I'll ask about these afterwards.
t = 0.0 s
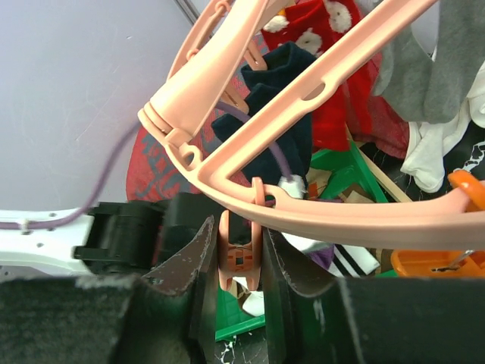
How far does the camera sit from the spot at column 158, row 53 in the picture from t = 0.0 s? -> It's about 33.7 inches away.
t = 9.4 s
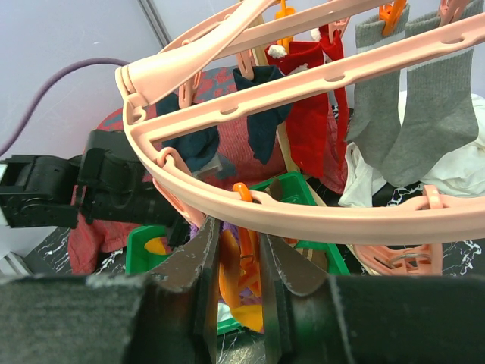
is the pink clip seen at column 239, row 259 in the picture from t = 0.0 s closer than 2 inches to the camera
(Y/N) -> N
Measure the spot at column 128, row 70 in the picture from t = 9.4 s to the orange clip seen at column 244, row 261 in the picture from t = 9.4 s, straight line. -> Close to 6.1 inches.
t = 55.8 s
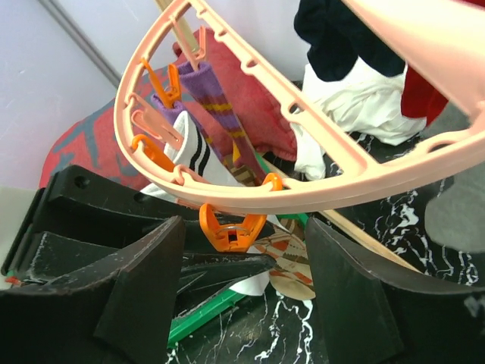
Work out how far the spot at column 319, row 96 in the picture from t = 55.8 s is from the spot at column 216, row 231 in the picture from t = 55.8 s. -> 21.0 inches
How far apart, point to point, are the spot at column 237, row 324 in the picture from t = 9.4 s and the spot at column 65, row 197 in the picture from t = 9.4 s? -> Somewhere around 11.8 inches.
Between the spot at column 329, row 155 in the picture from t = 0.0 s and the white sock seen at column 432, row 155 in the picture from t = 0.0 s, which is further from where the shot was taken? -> It's the spot at column 329, row 155 in the picture from t = 0.0 s.
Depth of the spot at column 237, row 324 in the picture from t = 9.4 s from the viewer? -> It's 17.7 inches away.
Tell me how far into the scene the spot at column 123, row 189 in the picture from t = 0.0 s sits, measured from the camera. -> 35.1 inches, roughly.
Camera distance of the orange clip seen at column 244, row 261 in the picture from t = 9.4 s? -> Maybe 5.4 inches.
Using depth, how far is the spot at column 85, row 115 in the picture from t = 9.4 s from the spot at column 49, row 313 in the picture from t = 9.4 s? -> Around 35.9 inches, point to point.
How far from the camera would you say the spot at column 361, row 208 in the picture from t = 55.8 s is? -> I'd say 20.7 inches.
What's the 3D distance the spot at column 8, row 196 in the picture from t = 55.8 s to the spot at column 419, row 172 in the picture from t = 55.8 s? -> About 7.5 inches, straight-line.
